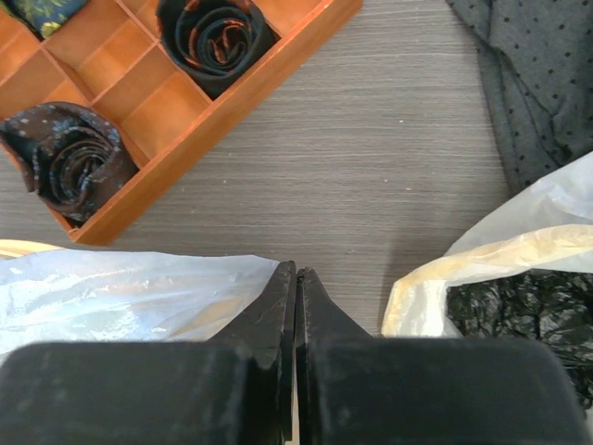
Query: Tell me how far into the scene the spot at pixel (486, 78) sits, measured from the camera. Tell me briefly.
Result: Looks like 35.5 cm.
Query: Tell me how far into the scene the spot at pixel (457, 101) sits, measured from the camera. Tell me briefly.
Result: Looks like 36.7 cm.
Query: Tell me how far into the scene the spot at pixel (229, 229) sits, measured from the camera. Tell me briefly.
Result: Looks like 38.5 cm.
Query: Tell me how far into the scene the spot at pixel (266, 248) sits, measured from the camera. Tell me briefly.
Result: Looks like 37.7 cm.
